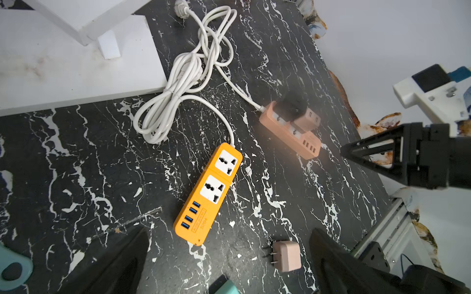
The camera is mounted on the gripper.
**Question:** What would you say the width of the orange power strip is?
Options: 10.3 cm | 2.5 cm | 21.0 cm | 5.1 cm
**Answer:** 5.1 cm

